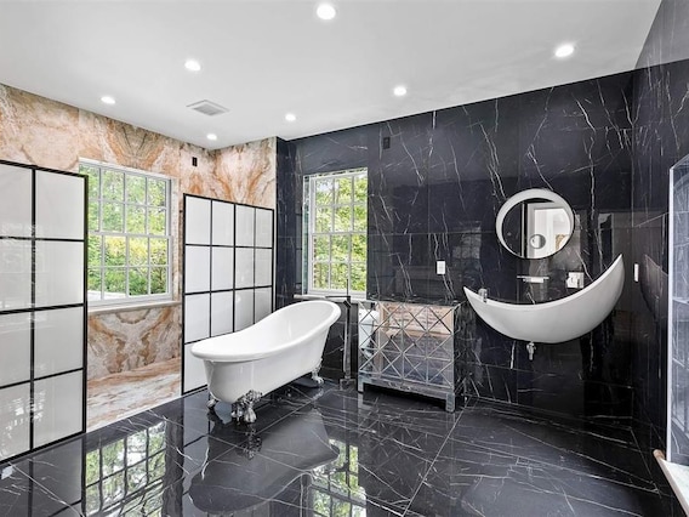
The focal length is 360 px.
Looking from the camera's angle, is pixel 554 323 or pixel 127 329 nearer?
pixel 554 323

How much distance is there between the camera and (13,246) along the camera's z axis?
2527 mm

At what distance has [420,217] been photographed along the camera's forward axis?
366cm

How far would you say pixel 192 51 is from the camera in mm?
2660

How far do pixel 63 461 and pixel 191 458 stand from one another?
80 centimetres

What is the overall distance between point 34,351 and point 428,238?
3254 millimetres

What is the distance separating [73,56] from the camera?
2.78 metres

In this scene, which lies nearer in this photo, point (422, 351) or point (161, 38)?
point (161, 38)

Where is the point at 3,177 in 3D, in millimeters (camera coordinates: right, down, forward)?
(-2210, -523, 2461)

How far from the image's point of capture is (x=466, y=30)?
2.34m

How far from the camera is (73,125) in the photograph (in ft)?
12.2

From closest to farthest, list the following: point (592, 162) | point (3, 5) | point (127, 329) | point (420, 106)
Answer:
point (3, 5) → point (592, 162) → point (420, 106) → point (127, 329)

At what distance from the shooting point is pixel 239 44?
8.43 feet

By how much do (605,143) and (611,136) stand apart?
7 centimetres

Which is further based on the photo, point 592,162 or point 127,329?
point 127,329

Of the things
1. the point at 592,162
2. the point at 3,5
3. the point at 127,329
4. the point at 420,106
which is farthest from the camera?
the point at 127,329

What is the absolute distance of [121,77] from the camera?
121 inches

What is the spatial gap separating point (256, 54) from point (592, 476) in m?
3.58

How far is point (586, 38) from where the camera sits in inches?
92.9

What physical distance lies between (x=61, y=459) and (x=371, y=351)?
7.91 ft

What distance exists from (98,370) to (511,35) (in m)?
4.87

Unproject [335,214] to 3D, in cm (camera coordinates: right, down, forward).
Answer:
(-10, -53, 438)

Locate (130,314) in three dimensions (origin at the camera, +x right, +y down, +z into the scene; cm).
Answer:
(-243, 64, 425)
